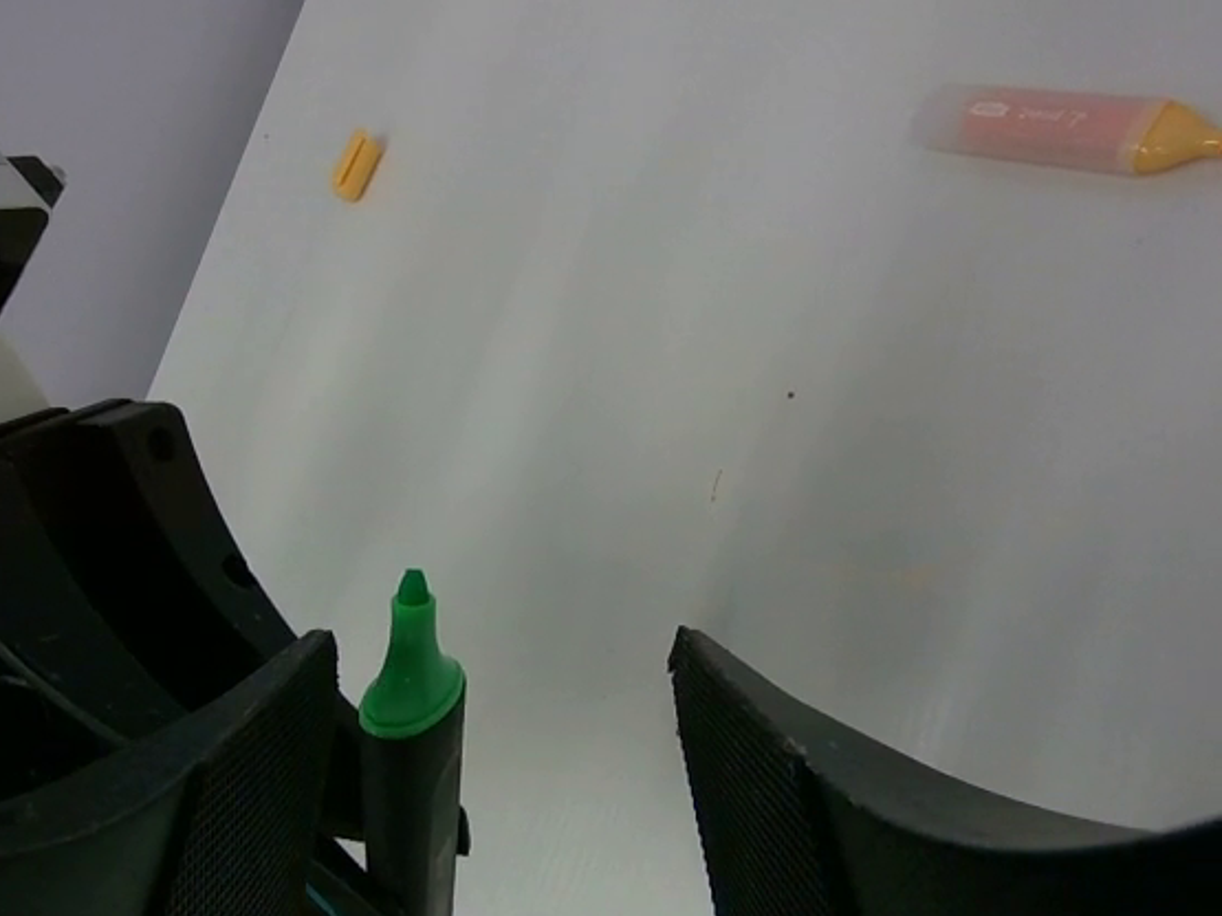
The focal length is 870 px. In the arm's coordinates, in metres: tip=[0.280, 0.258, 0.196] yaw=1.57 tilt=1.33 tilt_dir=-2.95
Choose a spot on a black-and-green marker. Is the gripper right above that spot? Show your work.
Black-and-green marker: pixel (412, 705)
Spot straight below the gripper: (854, 760)
Offset right in the picture ≈ -0.017 m
Offset up in the picture ≈ -0.007 m, ignoring height (the point only appears above the landing spot because of the viewpoint)
Picture right, in the arm's axes = (cos(yaw), sin(yaw)) = (cos(1.57), sin(1.57)) = (0.001, 1.000)
Picture up, in the arm's axes = (-sin(yaw), cos(yaw)) = (-1.000, 0.001)
Move = offset right × picture right + offset up × picture up = -0.017 × (0.001, 1.000) + (-0.007) × (-1.000, 0.001) = (0.007, -0.017) m
New position = tip + move = (0.280, 0.258) + (0.007, -0.017) = (0.287, 0.241) m
Length of the move = √(0.007² + (-0.017)²) = 0.018 m
Lined up (within 0.02 m)? 0.018 < 0.02, so yes
